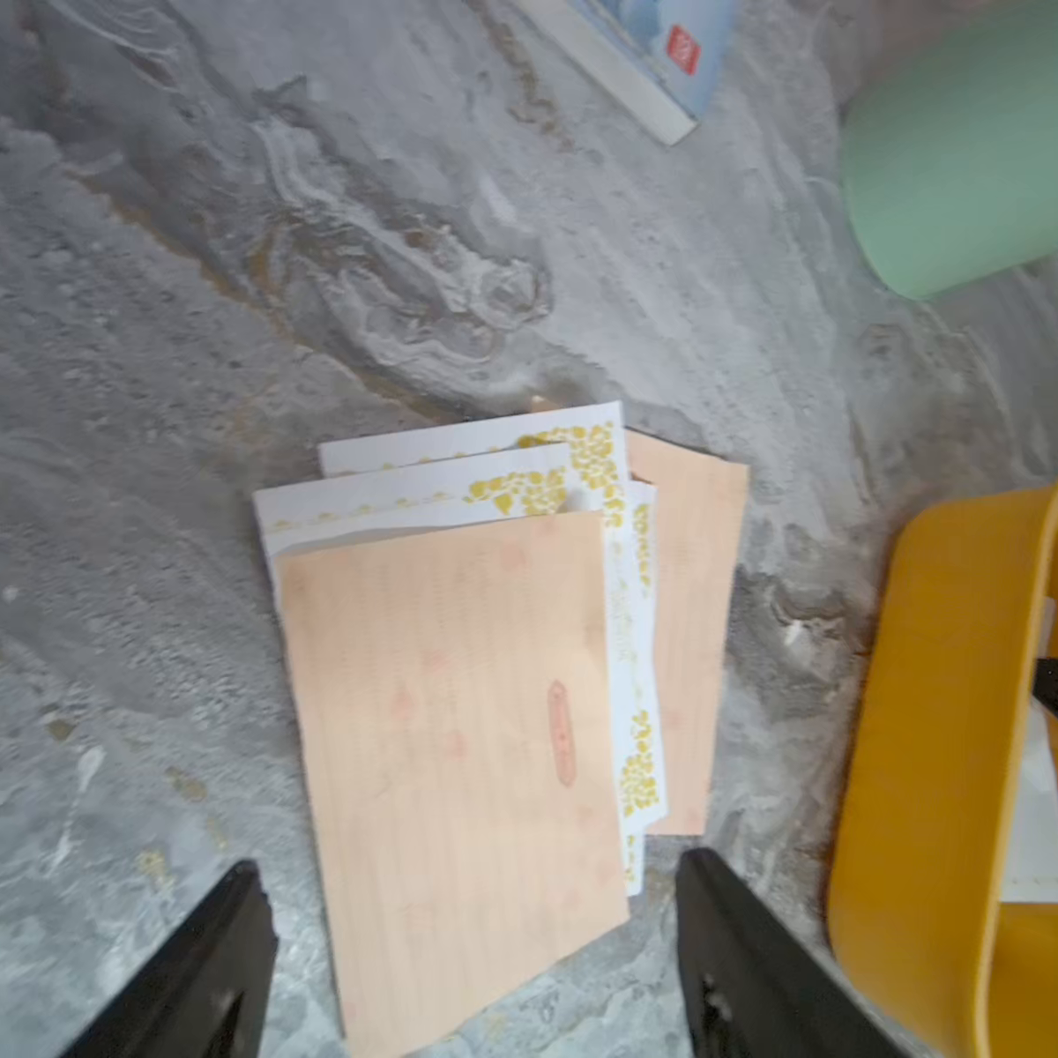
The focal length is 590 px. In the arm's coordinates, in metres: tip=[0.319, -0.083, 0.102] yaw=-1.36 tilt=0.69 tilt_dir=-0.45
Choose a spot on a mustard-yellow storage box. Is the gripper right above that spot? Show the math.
Mustard-yellow storage box: at (926, 733)
Where the gripper would land: (346, 748)
Error right in the image ≈ 0.234 m
Error up in the image ≈ -0.016 m, ignoring height (the point only appears above the landing spot because of the viewpoint)
Image right, in the arm's axes = (cos(yaw), sin(yaw)) = (cos(-1.36), sin(-1.36)) = (0.209, -0.978)
Image up, in the arm's axes = (-sin(yaw), cos(yaw)) = (0.978, 0.209)
Move = error right × image right + error up × image up = 0.234 × (0.209, -0.978) + (-0.016) × (0.978, 0.209) = (0.033, -0.232) m
Goal = tip + move = (0.319, -0.083) + (0.033, -0.232) = (0.352, -0.315) m
Distance to move = √(0.033² + (-0.232)²) = 0.234 m
Lined up (within 0.02 m)? 0.234 ≥ 0.02, so no
